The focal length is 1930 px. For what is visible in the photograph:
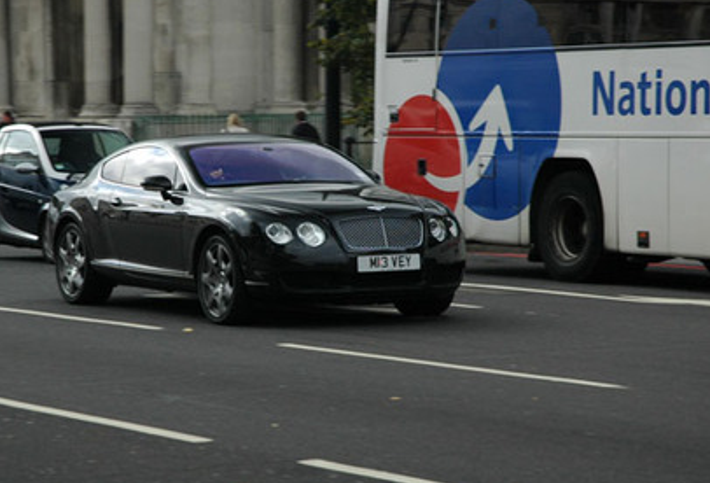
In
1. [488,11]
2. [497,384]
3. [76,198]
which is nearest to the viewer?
[497,384]

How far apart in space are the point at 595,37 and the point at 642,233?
6.48 ft

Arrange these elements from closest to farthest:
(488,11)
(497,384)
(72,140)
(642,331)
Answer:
1. (497,384)
2. (642,331)
3. (488,11)
4. (72,140)

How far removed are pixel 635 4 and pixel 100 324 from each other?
6.44 m

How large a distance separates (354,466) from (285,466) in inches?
11.5

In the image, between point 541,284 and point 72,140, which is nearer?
point 541,284

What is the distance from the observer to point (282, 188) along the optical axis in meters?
15.0

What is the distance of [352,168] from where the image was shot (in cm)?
1577

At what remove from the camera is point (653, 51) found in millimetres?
18117

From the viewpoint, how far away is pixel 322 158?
52.0 ft

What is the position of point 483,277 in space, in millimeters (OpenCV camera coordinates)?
(1328, 371, 20042)

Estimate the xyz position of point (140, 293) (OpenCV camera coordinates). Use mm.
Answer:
(-2018, 487, 18139)

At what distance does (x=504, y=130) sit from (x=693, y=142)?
260cm

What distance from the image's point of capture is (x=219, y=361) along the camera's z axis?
483 inches

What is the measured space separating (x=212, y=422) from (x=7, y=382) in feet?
7.14

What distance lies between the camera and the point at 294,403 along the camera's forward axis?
404 inches

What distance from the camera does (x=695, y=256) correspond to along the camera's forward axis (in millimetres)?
17673

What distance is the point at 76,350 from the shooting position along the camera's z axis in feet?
42.6

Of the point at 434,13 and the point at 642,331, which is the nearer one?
the point at 642,331

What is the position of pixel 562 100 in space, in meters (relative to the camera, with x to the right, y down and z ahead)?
(2.04, -1.38, 19.07)

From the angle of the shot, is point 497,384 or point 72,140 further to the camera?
point 72,140

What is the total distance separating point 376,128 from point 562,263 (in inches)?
127

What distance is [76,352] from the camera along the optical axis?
1288cm
